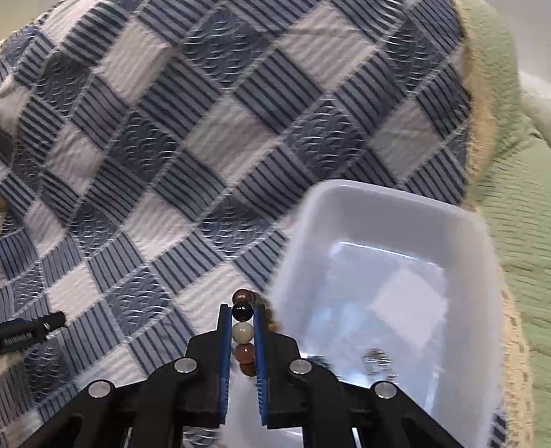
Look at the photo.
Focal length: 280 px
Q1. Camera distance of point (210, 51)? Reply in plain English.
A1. Measured from the camera, point (210, 51) is 24.1 cm away.

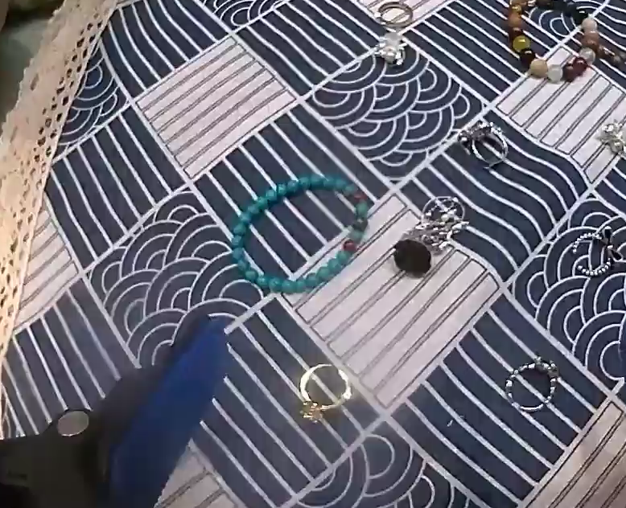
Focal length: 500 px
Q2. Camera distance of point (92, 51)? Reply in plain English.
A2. Measured from the camera, point (92, 51) is 27.6 cm away.

